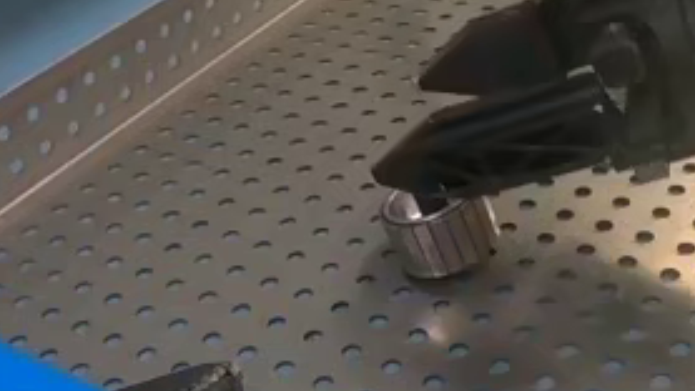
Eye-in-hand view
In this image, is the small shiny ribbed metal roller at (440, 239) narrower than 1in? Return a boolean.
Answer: false
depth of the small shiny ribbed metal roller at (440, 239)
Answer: Approximately 32.0cm.
